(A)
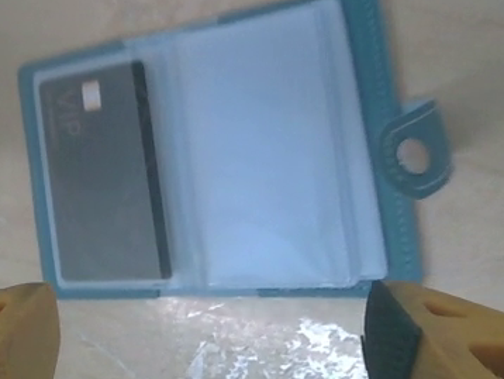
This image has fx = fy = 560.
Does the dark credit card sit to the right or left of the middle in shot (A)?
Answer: left
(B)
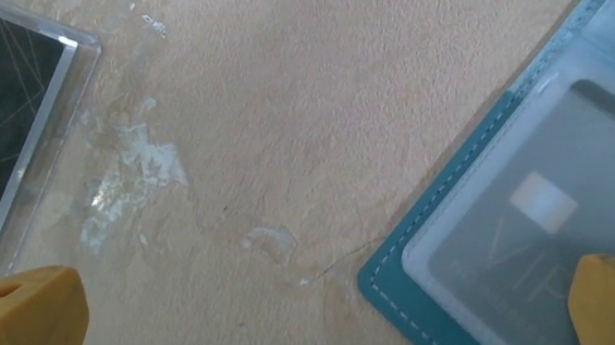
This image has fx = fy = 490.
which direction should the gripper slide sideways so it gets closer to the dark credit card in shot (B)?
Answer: right
